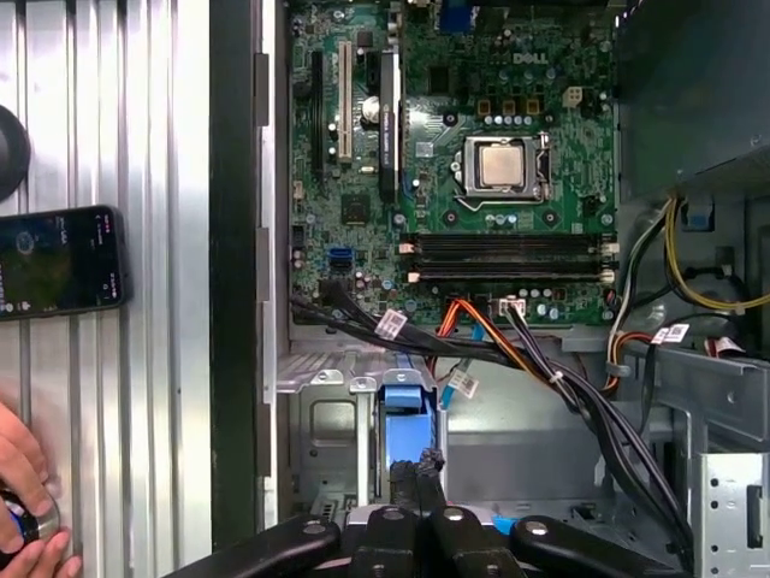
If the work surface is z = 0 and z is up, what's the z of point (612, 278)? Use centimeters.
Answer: 2.4 centimetres
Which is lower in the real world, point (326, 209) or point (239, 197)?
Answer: point (326, 209)
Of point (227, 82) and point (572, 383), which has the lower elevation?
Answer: point (572, 383)
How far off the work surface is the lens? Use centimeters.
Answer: 37.2 centimetres
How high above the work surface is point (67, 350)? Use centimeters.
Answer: 0.0 centimetres
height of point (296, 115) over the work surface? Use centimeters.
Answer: 1.5 centimetres
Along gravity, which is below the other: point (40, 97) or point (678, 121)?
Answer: point (40, 97)
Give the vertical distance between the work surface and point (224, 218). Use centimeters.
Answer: 17.3 centimetres
